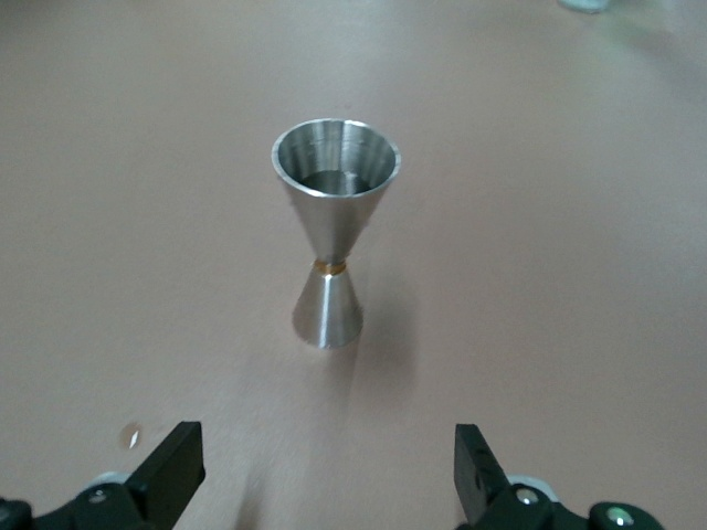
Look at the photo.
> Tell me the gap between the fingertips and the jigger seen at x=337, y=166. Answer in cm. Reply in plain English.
I estimate 10.8 cm.
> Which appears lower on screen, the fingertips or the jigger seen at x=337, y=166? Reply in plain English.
In the photo, the fingertips appear lower than the jigger seen at x=337, y=166.
